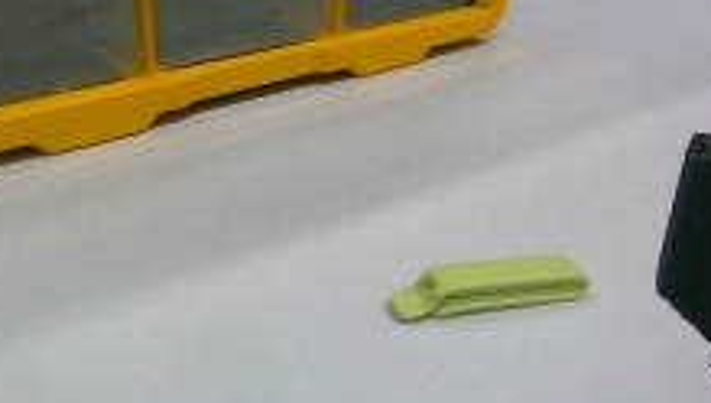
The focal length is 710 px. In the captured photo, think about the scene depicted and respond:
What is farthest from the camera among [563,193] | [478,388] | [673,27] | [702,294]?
[673,27]

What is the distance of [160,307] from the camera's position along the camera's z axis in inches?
8.97

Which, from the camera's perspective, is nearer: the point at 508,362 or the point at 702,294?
the point at 702,294

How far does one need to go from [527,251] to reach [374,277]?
6.1 centimetres

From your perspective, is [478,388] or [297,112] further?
[297,112]

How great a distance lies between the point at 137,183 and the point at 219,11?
113 mm

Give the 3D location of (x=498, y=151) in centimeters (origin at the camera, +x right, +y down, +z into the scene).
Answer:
(6.6, -2.5, 34.5)

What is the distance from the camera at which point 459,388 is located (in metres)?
0.210

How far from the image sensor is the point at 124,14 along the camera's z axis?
12.69 inches

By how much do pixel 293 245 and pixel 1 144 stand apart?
5.72 inches

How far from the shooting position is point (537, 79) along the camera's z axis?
17.09 inches

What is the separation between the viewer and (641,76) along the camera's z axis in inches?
17.72

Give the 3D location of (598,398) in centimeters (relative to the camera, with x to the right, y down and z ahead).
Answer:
(6.5, 5.3, 21.2)

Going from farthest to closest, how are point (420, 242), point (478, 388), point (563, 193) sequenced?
point (563, 193), point (420, 242), point (478, 388)

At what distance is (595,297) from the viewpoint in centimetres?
25.2

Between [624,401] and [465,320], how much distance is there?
0.048 metres

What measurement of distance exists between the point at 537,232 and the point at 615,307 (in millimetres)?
46

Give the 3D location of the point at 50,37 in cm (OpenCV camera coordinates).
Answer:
(-14.1, -7.6, 30.4)

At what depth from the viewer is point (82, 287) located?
0.232 metres

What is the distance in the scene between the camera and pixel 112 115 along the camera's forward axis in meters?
0.326

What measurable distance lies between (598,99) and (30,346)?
1.077 feet

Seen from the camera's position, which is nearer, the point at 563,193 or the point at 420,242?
the point at 420,242

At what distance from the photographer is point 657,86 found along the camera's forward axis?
1.431 feet
